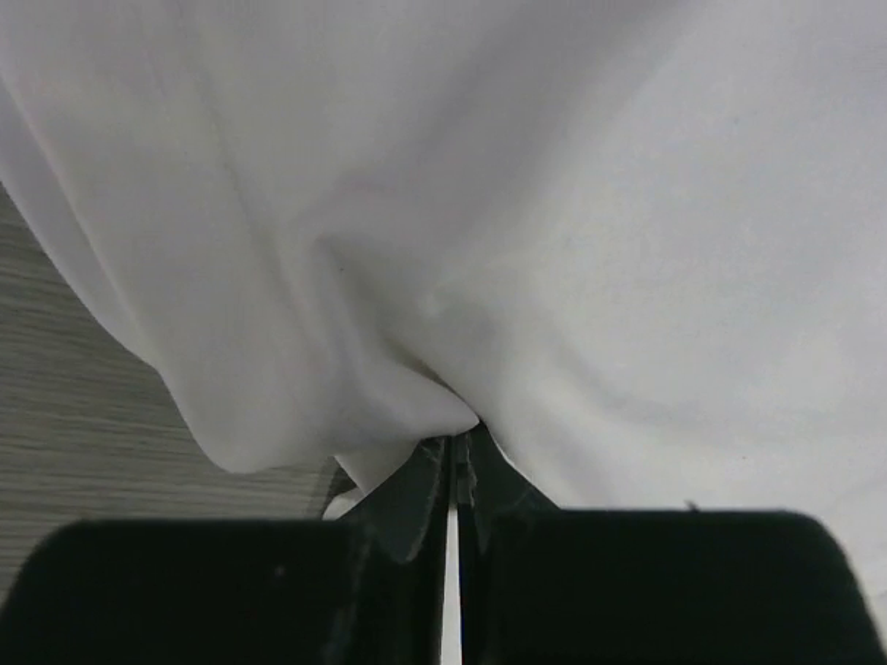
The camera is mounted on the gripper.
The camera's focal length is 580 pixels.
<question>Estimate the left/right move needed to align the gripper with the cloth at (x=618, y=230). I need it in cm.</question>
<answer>right: 3.8 cm</answer>
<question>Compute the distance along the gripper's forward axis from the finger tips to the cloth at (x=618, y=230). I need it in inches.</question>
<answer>1.0 in</answer>
